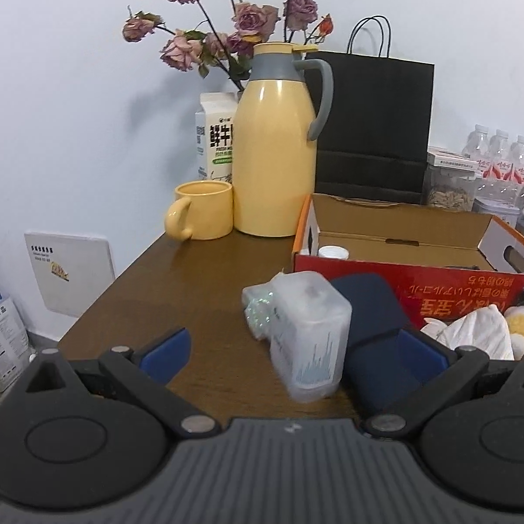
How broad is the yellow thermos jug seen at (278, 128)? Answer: 13.2 cm
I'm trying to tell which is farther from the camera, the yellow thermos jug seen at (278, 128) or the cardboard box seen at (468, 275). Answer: the yellow thermos jug
